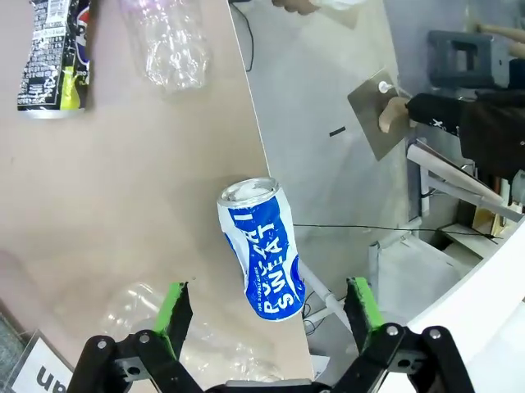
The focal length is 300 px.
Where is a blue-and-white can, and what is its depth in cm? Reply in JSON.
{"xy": [254, 208], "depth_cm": 21.5}
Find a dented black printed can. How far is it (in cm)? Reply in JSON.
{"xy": [55, 75], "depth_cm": 14.0}
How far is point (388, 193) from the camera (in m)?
1.49
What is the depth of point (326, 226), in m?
1.40
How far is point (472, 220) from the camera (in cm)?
175.2
